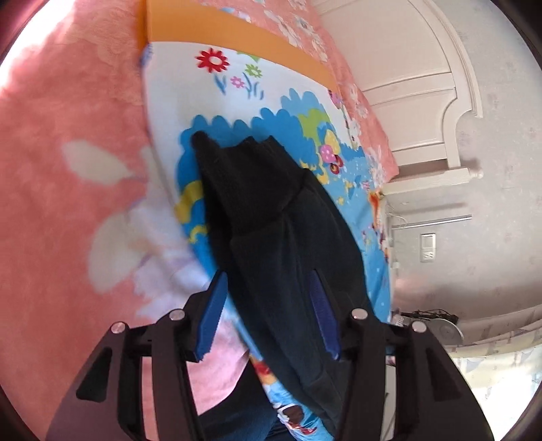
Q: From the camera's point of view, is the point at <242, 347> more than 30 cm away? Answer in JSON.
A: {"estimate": false}
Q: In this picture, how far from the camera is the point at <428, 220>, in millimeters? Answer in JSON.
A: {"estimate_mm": 872}
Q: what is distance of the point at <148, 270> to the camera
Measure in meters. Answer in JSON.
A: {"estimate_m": 0.121}
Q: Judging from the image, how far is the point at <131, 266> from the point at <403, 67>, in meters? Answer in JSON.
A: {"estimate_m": 1.175}
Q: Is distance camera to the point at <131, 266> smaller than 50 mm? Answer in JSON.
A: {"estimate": false}
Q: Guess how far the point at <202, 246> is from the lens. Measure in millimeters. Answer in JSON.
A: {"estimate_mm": 159}
